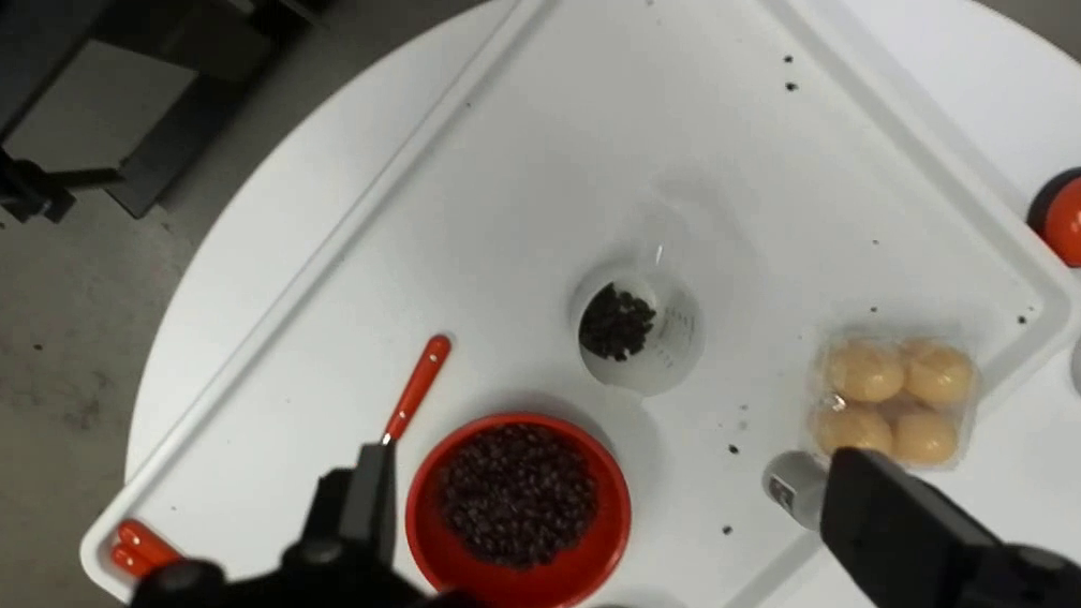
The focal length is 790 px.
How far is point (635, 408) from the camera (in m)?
0.621
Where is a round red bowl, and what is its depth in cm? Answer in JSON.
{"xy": [532, 593], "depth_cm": 63.0}
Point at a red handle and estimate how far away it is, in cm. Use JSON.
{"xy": [438, 350], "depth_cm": 59.2}
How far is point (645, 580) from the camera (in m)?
0.671
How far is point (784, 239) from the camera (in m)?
0.584
